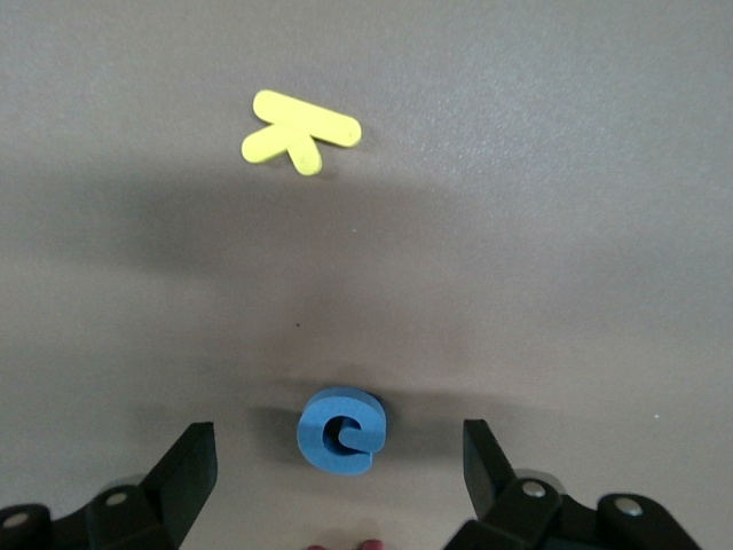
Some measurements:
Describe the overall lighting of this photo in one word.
Dim

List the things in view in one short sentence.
A yellow letter K, a blue rounded letter, part of something red at the bottom edge and two black gripper fingers are visible on a plain grey surface.

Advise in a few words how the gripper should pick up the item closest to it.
Grip its outer sides gently

Can you tell how far the point at (36, 490) is from the camera?
171 mm

Depth of the point at (480, 384) from the viewer?
160 mm

